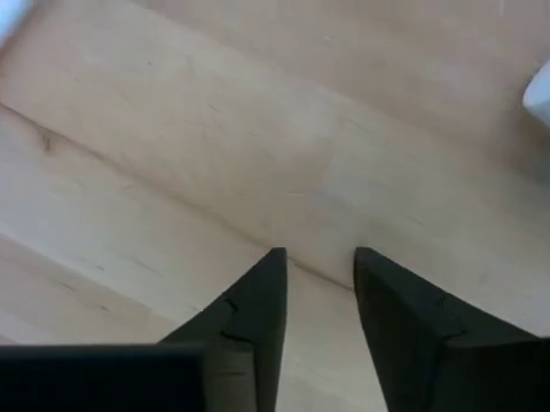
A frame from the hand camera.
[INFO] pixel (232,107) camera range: 104 mm
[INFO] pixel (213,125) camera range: 107 mm
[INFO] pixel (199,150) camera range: 110 mm
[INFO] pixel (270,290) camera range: 78 mm
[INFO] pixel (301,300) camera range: 117 mm
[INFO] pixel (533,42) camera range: 83 mm
